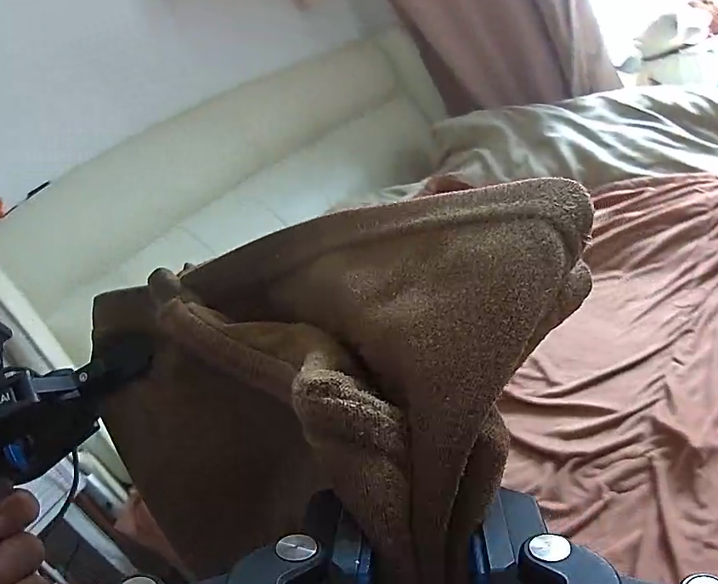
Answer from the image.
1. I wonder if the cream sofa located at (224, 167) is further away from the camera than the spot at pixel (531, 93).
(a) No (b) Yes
(a)
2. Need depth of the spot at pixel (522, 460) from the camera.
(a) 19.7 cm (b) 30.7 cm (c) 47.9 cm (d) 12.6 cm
(c)
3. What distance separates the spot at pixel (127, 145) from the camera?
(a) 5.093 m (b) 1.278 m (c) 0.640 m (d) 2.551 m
(b)
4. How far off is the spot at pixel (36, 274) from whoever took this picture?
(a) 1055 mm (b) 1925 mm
(a)
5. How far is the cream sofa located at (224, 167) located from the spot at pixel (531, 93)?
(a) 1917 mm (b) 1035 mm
(b)
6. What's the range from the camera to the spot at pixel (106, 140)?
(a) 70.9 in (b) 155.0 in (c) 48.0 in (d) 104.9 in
(c)
